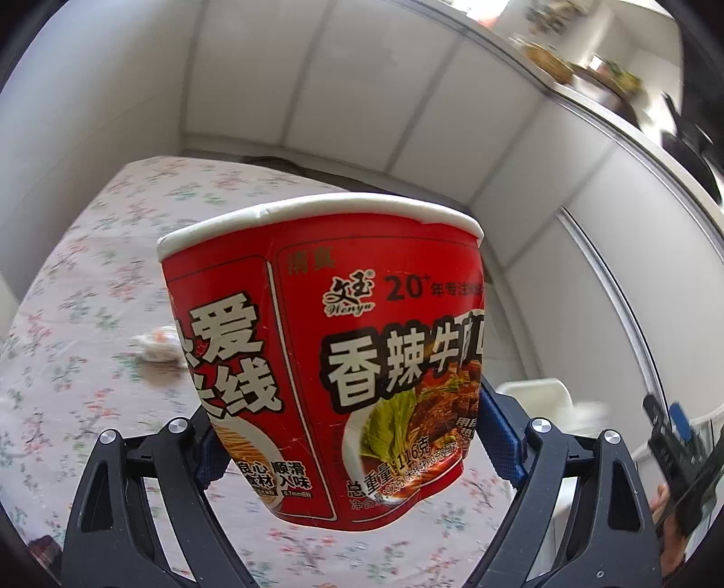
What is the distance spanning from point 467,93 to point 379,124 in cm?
32.9

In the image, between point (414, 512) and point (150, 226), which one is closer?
point (414, 512)

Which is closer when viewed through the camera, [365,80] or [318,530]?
[318,530]

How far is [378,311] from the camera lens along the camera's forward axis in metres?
0.060

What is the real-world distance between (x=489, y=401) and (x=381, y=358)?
0.051m

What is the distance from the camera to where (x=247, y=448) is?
6.2 centimetres

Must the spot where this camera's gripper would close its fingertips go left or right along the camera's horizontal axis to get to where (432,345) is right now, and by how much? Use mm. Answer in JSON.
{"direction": "right", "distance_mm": 18}

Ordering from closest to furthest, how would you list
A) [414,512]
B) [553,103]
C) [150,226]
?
[414,512]
[150,226]
[553,103]

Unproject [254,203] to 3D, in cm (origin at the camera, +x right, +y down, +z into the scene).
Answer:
(-15.1, -13.0, 35.5)

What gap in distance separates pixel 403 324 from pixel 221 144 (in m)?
1.056

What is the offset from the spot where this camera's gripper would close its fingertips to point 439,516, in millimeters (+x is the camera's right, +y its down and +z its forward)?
(78, 186, 77)

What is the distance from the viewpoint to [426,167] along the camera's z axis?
0.956 meters

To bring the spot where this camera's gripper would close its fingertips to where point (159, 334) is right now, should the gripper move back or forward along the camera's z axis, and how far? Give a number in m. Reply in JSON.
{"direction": "forward", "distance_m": 0.066}

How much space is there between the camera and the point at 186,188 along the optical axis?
32.3 cm

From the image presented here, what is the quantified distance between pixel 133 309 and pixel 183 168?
0.257 metres

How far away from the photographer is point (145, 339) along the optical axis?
0.192m

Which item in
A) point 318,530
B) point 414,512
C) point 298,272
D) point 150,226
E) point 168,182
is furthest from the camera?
point 168,182

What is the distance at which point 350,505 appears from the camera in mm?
65

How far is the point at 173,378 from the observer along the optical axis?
0.201 metres

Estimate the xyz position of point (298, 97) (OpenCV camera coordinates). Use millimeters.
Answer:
(-201, -630, 706)

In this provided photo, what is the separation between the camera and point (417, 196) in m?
1.073

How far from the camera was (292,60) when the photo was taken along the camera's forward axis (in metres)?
0.597

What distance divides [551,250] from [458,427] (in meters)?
0.830

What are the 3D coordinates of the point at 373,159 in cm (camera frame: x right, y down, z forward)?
(3.9, -49.2, 92.4)

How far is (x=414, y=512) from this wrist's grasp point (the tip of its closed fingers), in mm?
194

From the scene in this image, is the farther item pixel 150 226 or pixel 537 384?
pixel 537 384

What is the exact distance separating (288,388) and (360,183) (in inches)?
41.26
